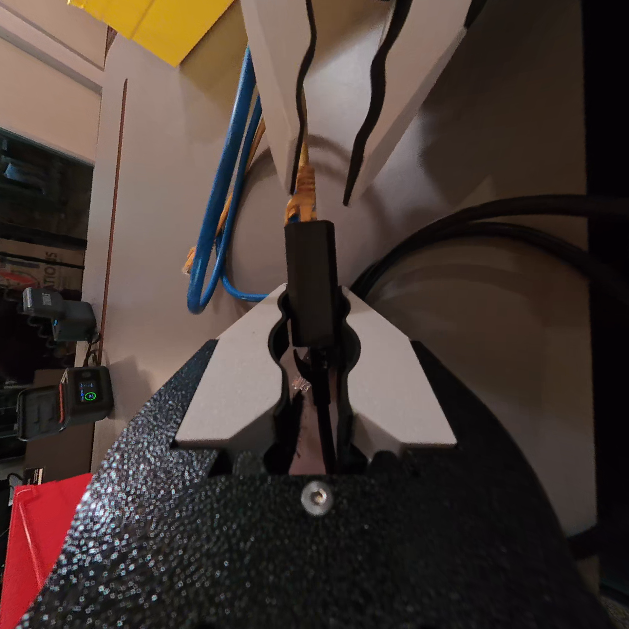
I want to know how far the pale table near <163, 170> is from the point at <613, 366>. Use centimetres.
~45.0 centimetres.
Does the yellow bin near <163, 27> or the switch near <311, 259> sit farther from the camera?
The yellow bin.
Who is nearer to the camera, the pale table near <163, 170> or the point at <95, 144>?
The pale table near <163, 170>.
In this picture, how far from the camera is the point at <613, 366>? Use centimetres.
~9.3 centimetres.
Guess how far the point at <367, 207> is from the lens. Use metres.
~0.158 metres.
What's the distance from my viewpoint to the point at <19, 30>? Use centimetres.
~271.7 centimetres.
